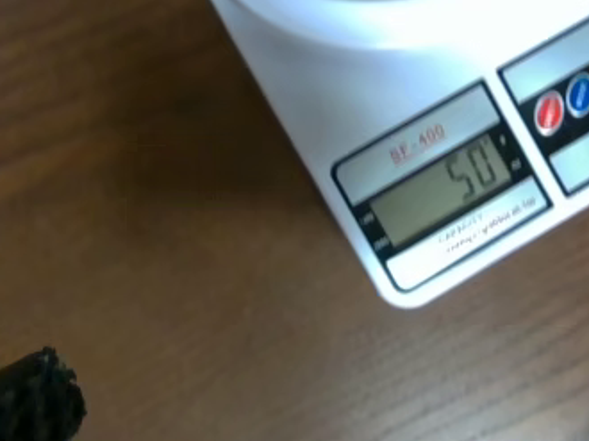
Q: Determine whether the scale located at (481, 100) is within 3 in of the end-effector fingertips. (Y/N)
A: N
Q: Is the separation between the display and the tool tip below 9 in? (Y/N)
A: Y
